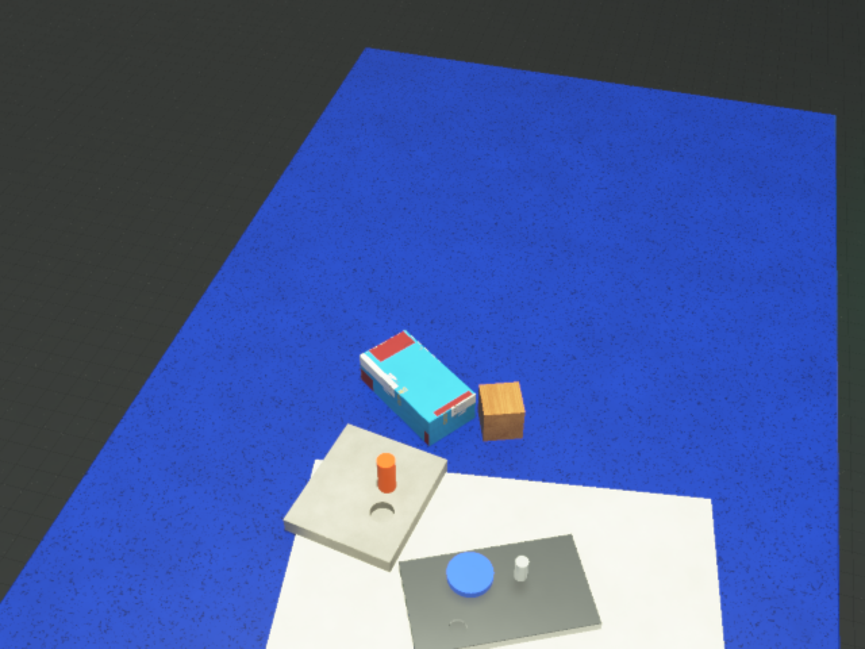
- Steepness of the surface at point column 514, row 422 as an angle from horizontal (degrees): 90 degrees
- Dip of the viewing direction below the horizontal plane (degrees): 44 degrees
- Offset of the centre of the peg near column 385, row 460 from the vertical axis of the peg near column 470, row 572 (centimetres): 12 centimetres
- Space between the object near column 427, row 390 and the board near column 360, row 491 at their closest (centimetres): 2 centimetres
